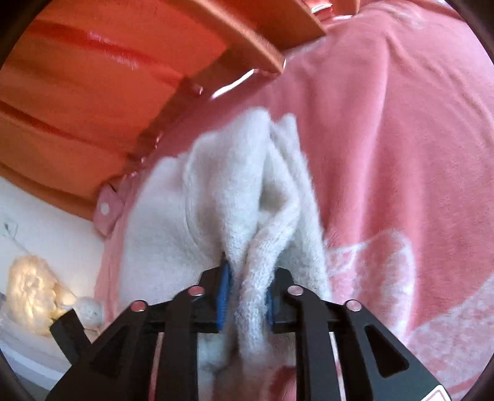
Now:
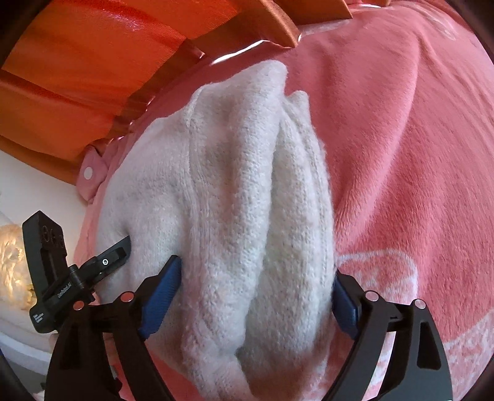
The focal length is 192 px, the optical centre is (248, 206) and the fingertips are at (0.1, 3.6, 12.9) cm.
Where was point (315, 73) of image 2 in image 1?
[300, 94]
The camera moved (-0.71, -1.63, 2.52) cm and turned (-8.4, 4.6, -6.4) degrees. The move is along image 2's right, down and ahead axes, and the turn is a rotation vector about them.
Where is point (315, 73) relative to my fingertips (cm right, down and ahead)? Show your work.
Match in image 1: (300, 94)
Lens distortion: too large to triangulate
Estimated depth ~ 16.4 cm
Right of the camera ~ 7.4 cm
Down from the camera ~ -14.7 cm
Offset = (right, down, depth) - fingertips = (7.4, -14.7, 16.4) - (0.1, 3.6, 12.9) = (7.3, -18.3, 3.5) cm
Between the fingers? no
